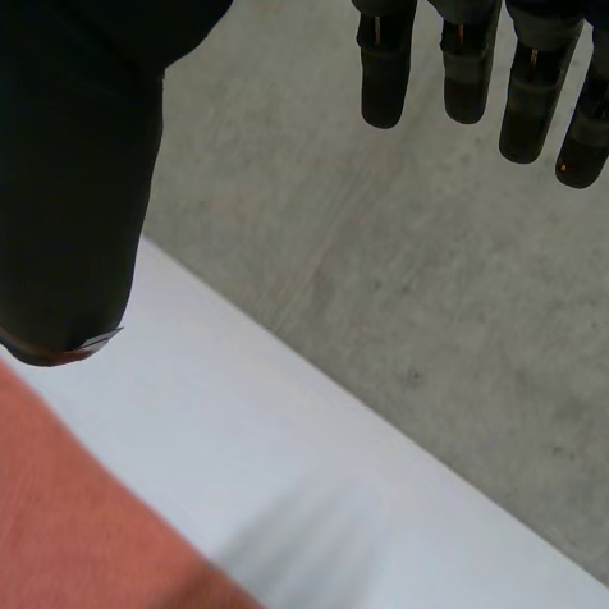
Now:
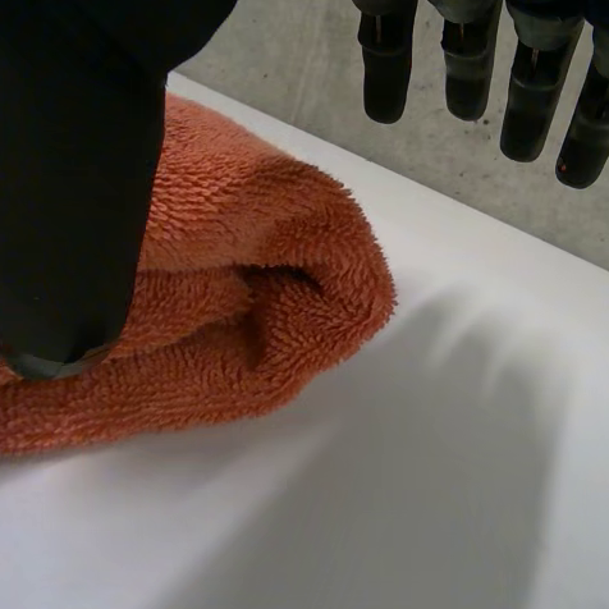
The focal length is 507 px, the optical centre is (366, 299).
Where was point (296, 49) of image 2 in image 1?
[288, 285]
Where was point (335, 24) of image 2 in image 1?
[322, 280]
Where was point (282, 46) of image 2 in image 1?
[278, 279]
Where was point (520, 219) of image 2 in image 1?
[429, 444]
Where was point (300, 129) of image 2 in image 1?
[279, 341]
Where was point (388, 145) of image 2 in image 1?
[345, 370]
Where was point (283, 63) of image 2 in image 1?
[276, 291]
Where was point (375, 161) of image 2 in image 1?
[333, 379]
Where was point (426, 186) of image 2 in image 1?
[367, 405]
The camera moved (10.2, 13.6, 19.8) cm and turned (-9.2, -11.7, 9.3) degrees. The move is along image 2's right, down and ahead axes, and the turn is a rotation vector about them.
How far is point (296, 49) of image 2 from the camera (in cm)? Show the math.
Match in image 1: (288, 285)
Lens distortion: small
Without the rotation = (288, 285) rotated by (9.2, 11.7, -9.3) degrees = (384, 208)
Disparity in y = 208 - 49 = 159 px
Pixels from centre = 208 - 299 = -91 px
Depth = (focal length * move down - pixels from centre * move ahead) / disparity = (507 * 13.6 - (-91) * 19.8) / 159 = (6895.2 - (-1801.8)) / 159 = 8697 / 159 = 54.7 cm
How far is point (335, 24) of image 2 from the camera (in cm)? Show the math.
Match in image 1: (322, 280)
Lens distortion: small
Without the rotation = (322, 280) rotated by (9.2, 11.7, -9.3) degrees = (417, 196)
Disparity in y = 196 - 24 = 172 px
Pixels from centre = 196 - 299 = -103 px
Depth = (focal length * move down - pixels from centre * move ahead) / disparity = (507 * 13.6 - (-103) * 19.8) / 172 = (6895.2 - (-2039.4)) / 172 = 8934.6 / 172 = 51.9 cm
